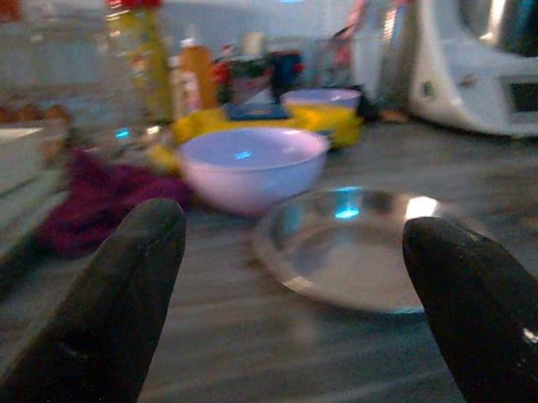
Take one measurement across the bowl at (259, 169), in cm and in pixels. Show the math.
Physical span ≈ 12.6 cm
Endpoints: (185, 177), (323, 164)
Span in pixels = √((323 − 185)² + (177 − 164)²) = 139 px
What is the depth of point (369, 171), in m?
0.437
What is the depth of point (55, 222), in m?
0.281
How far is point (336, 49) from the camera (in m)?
0.711
